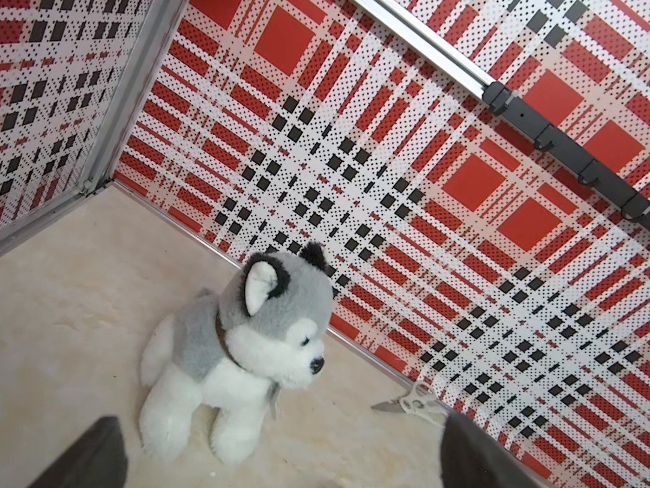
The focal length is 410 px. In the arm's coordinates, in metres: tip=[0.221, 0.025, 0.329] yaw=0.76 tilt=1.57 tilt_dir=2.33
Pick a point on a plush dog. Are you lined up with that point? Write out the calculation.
Plush dog: at (236, 347)
Where the gripper would land, going straight down: below the image
Gap right in the image ≈ 0.065 m
Gap up in the image ≈ 0.214 m
Image right, in the arm's axes = (cos(yaw), sin(yaw)) = (cos(0.76), sin(0.76)) = (0.725, 0.689)
Image up, in the arm's axes = (-sin(yaw), cos(yaw)) = (-0.689, 0.725)
Move = gap right × image right + gap up × image up = 0.065 × (0.725, 0.689) + 0.214 × (-0.689, 0.725) = (-0.100, 0.200) m
New position = tip + move = (0.221, 0.025) + (-0.100, 0.200) = (0.121, 0.225) m
Distance to move = √((-0.100)² + 0.200²) = 0.224 m
Lined up (within 0.02 m)? 0.224 ≥ 0.02, so no
